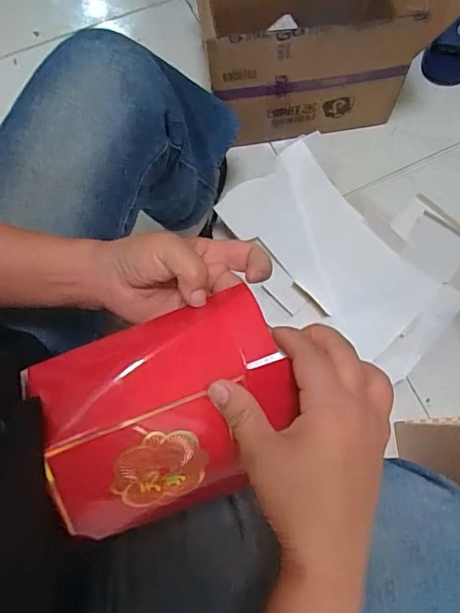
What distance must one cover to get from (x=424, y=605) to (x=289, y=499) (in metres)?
0.15

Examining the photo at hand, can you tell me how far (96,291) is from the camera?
0.38 meters

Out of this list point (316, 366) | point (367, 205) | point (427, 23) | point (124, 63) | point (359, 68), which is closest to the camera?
point (316, 366)

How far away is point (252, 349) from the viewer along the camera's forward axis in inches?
13.23

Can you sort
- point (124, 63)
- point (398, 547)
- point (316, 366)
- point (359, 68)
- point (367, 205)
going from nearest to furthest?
point (316, 366), point (398, 547), point (124, 63), point (359, 68), point (367, 205)

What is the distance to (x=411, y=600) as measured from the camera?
346 mm

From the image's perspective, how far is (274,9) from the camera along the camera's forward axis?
2.869 feet

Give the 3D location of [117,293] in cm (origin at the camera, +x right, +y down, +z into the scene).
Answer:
(-8.1, -1.2, 37.2)

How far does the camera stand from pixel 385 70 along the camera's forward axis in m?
0.73

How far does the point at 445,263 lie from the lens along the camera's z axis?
2.523ft

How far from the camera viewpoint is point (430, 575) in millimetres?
349

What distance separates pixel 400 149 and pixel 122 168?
640 millimetres

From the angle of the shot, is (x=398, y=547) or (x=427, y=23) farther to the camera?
(x=427, y=23)

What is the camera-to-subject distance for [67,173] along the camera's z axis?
1.473ft

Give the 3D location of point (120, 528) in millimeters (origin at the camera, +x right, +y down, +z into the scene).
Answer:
(-68, 140, 350)

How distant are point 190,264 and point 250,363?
0.08 metres

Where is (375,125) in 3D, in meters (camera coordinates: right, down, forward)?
(0.284, -0.354, 0.889)

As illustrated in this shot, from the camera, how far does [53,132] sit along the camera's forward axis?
1.429ft

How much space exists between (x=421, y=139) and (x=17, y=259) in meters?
0.80

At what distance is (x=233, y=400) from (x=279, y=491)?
2.27 inches

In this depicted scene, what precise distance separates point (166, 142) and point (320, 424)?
348 mm

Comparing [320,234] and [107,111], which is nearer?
[107,111]

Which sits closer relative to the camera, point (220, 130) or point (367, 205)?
point (220, 130)
